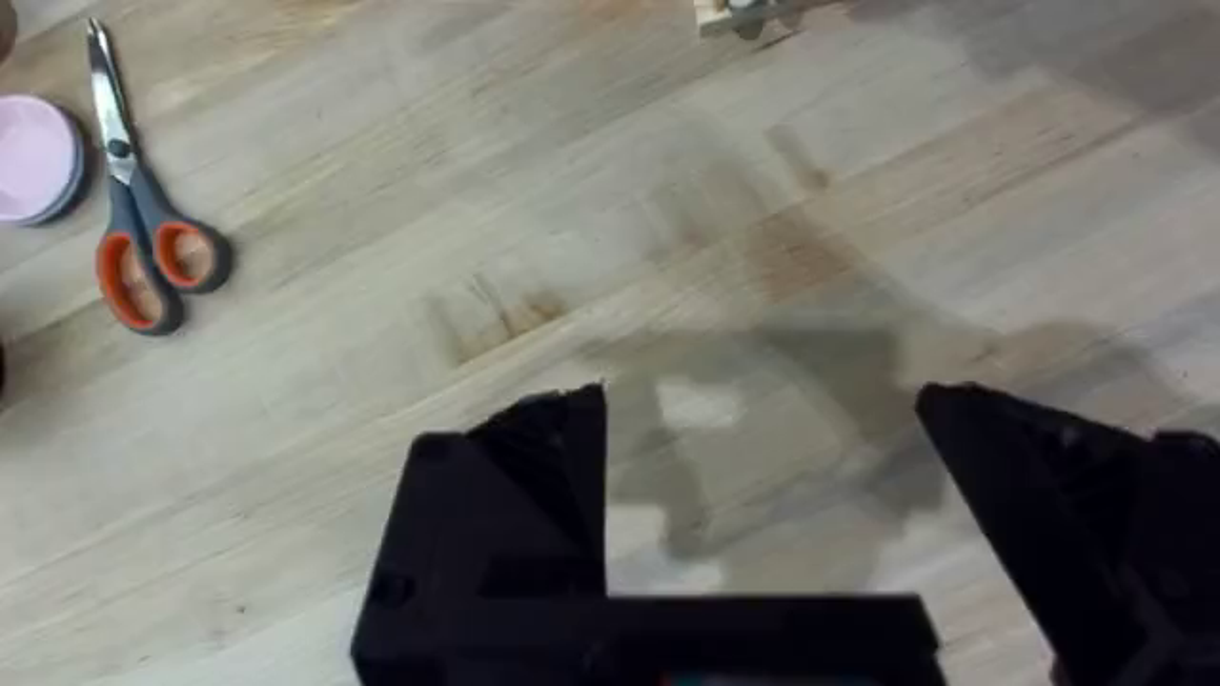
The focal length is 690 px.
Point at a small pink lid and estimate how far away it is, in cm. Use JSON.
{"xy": [39, 157], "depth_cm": 43.2}
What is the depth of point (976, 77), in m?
0.387
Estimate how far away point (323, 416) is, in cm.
41.3
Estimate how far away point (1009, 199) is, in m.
0.380
